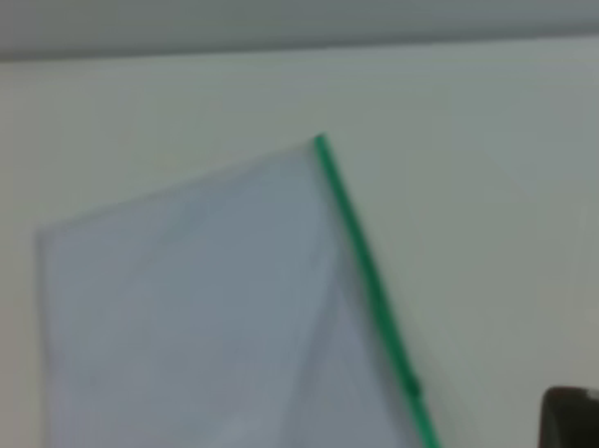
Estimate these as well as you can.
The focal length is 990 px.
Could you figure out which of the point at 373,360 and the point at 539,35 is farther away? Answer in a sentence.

The point at 539,35, it's more distant.

